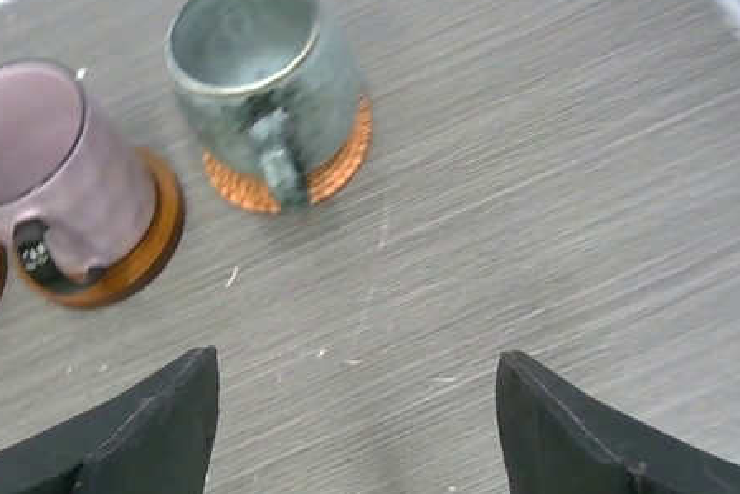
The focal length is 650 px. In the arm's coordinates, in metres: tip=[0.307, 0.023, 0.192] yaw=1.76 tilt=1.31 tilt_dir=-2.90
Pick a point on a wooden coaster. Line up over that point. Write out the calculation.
Wooden coaster: at (246, 192)
Where the gripper would land: (431, 478)
Gap right in the picture ≈ -0.101 m
Gap up in the picture ≈ 0.167 m
Picture right, in the arm's axes = (cos(yaw), sin(yaw)) = (cos(1.76), sin(1.76)) = (-0.188, 0.982)
Picture up, in the arm's axes = (-sin(yaw), cos(yaw)) = (-0.982, -0.188)
Move = gap right * picture right + gap up * picture up = -0.101 * (-0.188, 0.982) + 0.167 * (-0.982, -0.188) = (-0.145, -0.131) m
New position = tip + move = (0.307, 0.023) + (-0.145, -0.131) = (0.162, -0.108) m
Distance to move = sqrt((-0.145)^2 + (-0.131)^2) = 0.195 m
Lined up already (within 0.02 m)? 0.195 >= 0.02, so no
